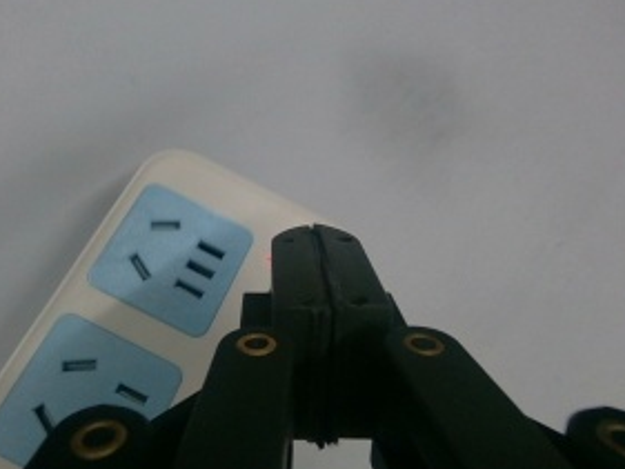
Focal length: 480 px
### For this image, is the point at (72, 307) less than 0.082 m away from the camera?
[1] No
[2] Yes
[1]

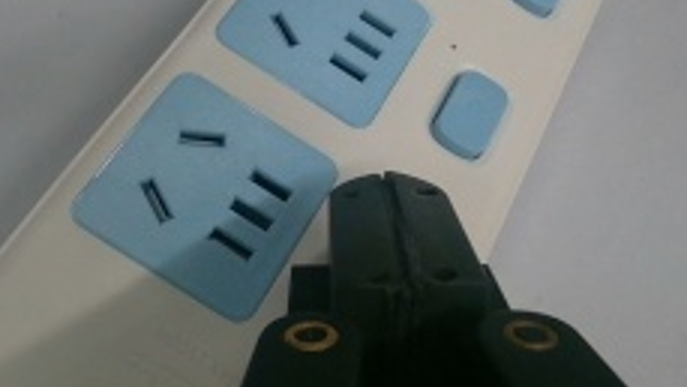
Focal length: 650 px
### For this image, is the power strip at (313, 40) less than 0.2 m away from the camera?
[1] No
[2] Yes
[2]

